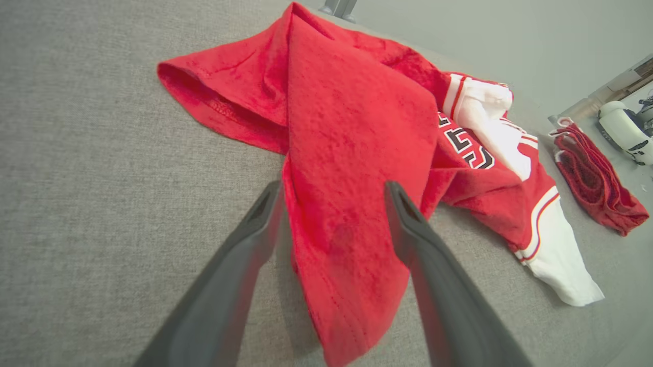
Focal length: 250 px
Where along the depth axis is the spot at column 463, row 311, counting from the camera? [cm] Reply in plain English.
Approximately 5.6 cm.
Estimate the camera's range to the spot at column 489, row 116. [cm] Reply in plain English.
25.5 cm from the camera.
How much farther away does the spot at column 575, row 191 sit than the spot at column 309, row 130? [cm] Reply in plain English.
About 19.1 cm further away.
